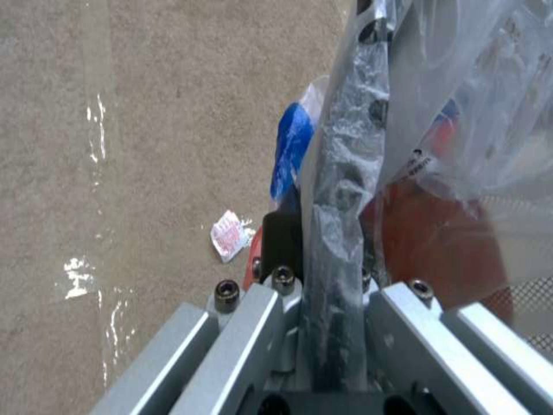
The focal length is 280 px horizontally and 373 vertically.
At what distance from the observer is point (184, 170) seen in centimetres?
44.4

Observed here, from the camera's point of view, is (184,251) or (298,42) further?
(298,42)

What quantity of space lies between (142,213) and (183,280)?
3.72 inches

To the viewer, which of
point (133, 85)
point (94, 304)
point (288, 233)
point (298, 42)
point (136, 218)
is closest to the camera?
point (288, 233)

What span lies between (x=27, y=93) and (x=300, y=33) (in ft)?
1.64

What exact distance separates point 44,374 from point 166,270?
15.5 centimetres

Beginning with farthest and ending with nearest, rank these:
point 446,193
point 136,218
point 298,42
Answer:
point 298,42 → point 136,218 → point 446,193

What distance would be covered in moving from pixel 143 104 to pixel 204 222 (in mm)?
182

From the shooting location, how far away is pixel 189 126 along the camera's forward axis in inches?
18.51

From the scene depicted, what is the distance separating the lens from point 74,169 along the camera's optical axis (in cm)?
39.4

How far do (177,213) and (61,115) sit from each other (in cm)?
20.3

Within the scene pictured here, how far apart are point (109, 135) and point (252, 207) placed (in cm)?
23.3

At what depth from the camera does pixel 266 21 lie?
604 mm

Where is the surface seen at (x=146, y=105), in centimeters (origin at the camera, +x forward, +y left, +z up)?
(45.8, 21.4, 12.6)

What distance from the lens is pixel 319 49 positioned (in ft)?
2.07

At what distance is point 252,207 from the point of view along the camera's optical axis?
46.0cm

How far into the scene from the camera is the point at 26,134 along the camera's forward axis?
1.278ft

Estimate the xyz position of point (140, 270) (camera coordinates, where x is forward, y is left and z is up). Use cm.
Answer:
(38.0, 18.5, -6.3)

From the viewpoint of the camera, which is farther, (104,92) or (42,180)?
(104,92)

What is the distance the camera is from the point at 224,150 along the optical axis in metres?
0.48

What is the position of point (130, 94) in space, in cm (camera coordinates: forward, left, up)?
(45.6, 23.9, 13.9)

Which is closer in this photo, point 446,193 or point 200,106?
point 446,193

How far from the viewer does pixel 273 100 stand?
54.3 centimetres
